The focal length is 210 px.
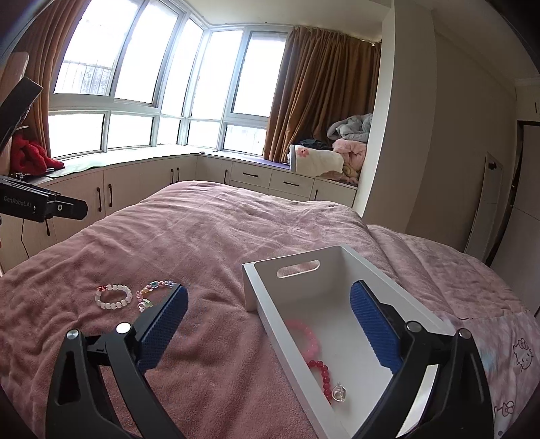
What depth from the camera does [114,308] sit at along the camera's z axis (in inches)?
9.67

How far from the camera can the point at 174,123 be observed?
213.6 cm

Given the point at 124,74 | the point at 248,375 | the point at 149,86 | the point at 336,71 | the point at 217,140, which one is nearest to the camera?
the point at 248,375

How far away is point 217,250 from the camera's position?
0.46m

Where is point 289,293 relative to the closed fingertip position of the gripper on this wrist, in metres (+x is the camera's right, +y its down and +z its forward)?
(0.033, 0.082, 0.215)

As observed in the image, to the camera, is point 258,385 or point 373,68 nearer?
point 258,385

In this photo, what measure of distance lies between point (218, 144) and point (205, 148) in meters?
0.19

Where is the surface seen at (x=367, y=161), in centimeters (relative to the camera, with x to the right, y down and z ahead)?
(76.8, -50.3, 146.1)

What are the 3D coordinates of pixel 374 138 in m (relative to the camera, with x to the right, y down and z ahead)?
(0.791, -0.655, 1.336)

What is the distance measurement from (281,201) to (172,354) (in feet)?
2.24

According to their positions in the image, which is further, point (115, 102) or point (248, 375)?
point (115, 102)

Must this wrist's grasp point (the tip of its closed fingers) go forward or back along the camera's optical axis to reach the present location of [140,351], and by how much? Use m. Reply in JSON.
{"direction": "back", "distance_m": 0.073}

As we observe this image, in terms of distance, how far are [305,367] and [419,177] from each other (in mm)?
1526

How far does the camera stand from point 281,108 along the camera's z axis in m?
1.89

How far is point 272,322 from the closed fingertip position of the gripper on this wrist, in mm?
95

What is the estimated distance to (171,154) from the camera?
139.2 cm

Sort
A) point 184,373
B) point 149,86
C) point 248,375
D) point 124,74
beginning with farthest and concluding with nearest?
point 149,86 > point 124,74 > point 248,375 > point 184,373

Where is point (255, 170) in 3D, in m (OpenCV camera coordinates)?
(-0.121, -0.462, 1.716)

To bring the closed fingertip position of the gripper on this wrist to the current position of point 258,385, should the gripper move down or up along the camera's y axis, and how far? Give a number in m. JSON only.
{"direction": "down", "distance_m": 0.165}

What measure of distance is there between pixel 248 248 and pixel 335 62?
2200mm

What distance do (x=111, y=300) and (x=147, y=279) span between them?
0.08 meters

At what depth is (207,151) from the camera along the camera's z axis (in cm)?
207.1

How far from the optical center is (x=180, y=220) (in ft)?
1.79

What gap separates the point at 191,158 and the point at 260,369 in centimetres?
176.5

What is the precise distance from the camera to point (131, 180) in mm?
1029

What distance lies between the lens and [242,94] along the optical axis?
6.745 ft

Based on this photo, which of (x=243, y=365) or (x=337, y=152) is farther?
(x=337, y=152)
